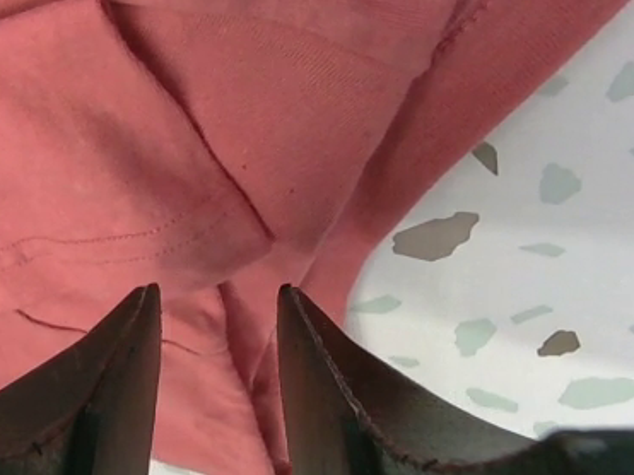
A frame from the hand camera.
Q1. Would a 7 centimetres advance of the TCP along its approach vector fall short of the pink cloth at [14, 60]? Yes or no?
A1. no

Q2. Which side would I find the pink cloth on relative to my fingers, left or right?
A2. left

